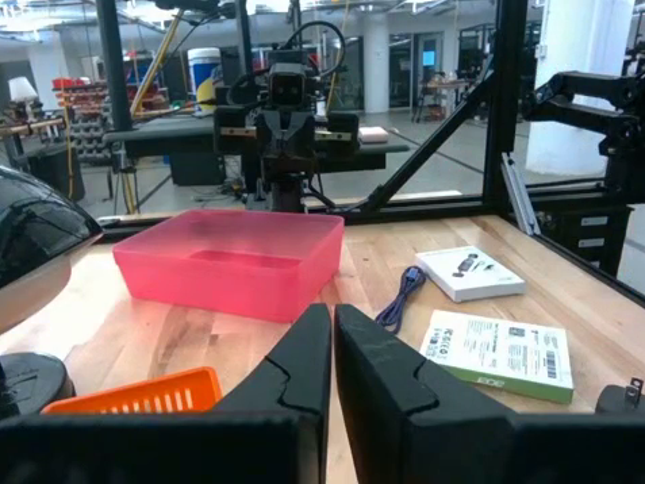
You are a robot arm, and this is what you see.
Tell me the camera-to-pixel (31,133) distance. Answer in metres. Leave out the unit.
3.29

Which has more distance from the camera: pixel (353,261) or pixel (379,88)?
pixel (379,88)

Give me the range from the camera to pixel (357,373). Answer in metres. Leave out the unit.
0.08

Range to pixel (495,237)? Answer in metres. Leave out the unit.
0.67

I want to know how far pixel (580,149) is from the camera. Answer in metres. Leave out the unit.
3.69

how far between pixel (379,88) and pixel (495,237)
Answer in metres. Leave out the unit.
3.71

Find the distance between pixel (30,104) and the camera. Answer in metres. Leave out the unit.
3.50

